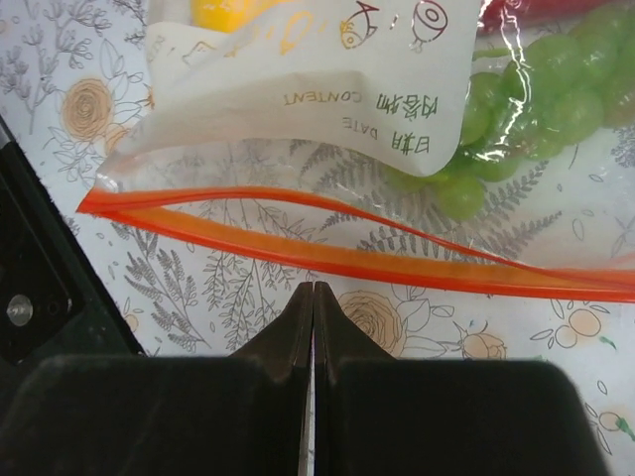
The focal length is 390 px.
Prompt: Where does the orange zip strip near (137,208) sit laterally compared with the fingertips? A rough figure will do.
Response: 4 inches to the left.

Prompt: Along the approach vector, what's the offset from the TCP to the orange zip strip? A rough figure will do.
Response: Approximately 3 inches.

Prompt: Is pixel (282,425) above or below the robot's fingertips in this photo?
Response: Below.

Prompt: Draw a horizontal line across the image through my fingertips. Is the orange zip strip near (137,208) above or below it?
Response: Above.

